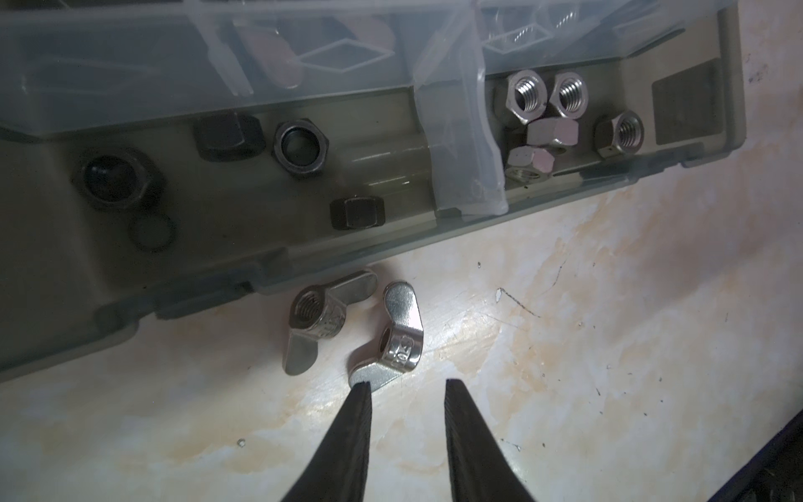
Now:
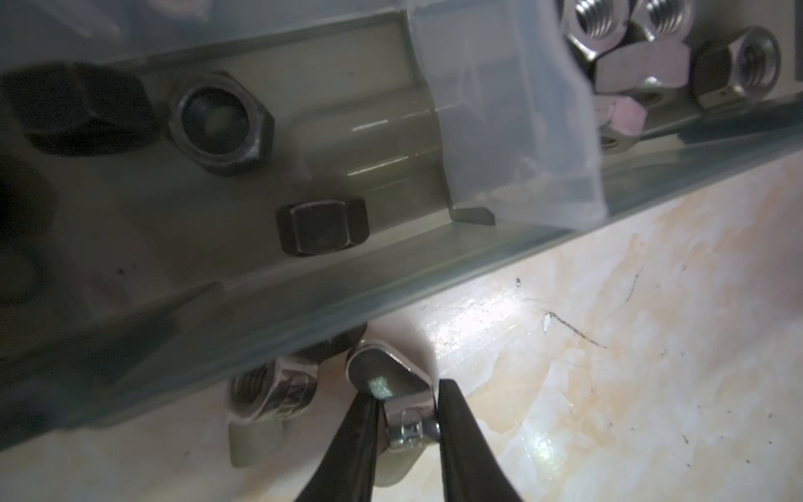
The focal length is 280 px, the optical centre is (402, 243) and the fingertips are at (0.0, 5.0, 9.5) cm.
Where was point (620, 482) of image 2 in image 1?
[551, 420]
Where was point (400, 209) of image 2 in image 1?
[403, 209]
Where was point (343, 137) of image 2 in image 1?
[366, 161]
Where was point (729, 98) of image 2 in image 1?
[614, 152]
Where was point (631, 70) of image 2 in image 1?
[545, 133]
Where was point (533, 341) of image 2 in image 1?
[488, 308]
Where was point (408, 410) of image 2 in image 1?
[406, 337]
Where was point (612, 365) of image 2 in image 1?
[544, 331]
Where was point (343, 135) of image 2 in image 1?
[366, 159]
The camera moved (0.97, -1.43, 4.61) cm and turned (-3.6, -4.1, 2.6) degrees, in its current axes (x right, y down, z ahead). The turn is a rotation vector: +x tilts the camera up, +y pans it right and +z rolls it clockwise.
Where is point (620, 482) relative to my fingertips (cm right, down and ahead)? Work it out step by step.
Same point in image 1: (551, 420)
Lens distortion: small
With the camera's turn undone = (551, 420) rotated by (3.6, 4.1, -2.6) degrees = (579, 396)
Disparity in y = 396 - 482 = -86 px
Pixels from centre = 396 - 243 = 153 px
Depth = (focal length * move down - pixels from centre * move ahead) / disparity = (280 * (-1.43) - 153 * 4.61) / (-86) = (-400.4 - 705.33) / (-86) = -1105.73 / (-86) = 12.9 cm
Right of the camera: about 10.1 cm
Down from the camera: about 10.4 cm
From the fingertips = (right, down, depth) - fingertips = (10.1, 10.4, 12.9) - (0.0, 5.0, 9.5) = (10.1, 5.4, 3.4) cm
Would the fingertips close on that exact spot? no
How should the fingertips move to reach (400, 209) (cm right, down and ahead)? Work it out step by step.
Same point in image 1: (403, 209)
Lens distortion: small
With the camera's turn undone = (403, 209) rotated by (3.6, 4.1, -2.6) degrees = (421, 190)
Disparity in x = 421 - 400 = 21 px
Pixels from centre = 421 - 402 = 19 px
Depth = (focal length * move right - pixels from centre * move ahead) / disparity = (280 * 0.97 - 19 * 4.61) / 21 = (271.6 - 87.59) / 21 = 184.01 / 21 = 8.8 cm
Right of the camera = (x - centre x) * depth / focal length = (400 - 402) * 8.8 / 280 = -0.1 cm
Down from the camera = (y - centre y) * depth / focal length = (209 - 243) * 8.8 / 280 = -1.1 cm
From the fingertips = (right, down, depth) - fingertips = (-0.1, -1.1, 8.8) - (0.0, 5.0, 9.5) = (-0.1, -6.1, -0.7) cm
Would the fingertips close on that exact spot? no
